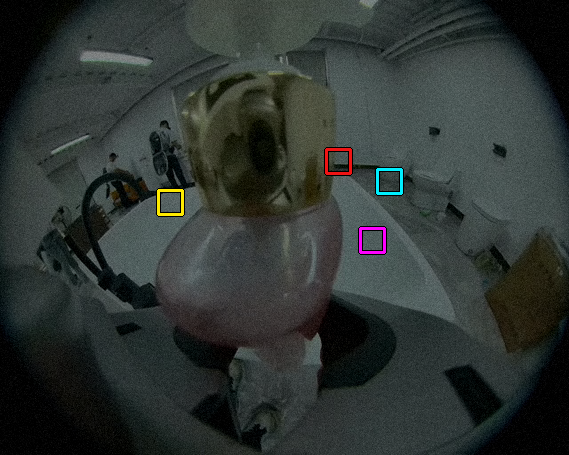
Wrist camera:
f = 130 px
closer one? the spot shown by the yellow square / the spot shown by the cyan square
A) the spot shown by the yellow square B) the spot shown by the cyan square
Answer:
A
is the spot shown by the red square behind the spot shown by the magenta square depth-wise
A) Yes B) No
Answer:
A
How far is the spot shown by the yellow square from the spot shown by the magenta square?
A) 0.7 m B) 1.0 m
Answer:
B
